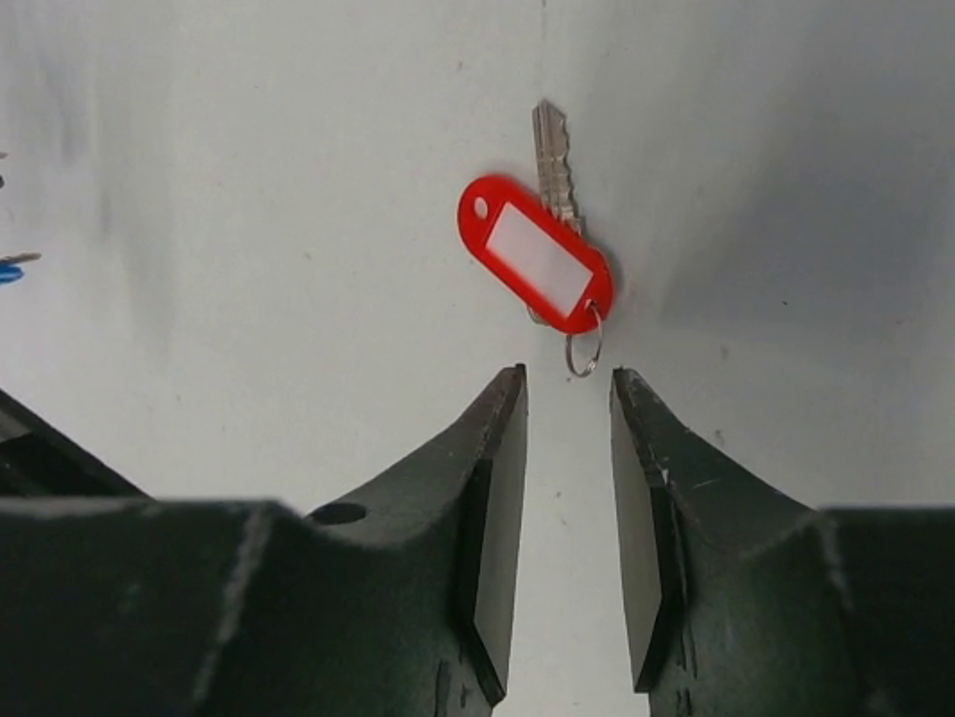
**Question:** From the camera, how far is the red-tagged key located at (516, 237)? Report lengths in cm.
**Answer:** 17.3 centimetres

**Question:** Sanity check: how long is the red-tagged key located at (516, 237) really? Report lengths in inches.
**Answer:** 1.9 inches

